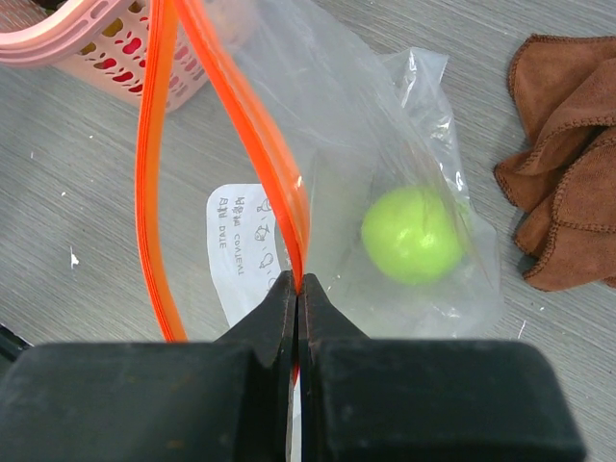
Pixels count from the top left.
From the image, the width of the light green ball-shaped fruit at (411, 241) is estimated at 7.9 cm.
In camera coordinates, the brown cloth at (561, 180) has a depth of 28.6 cm.
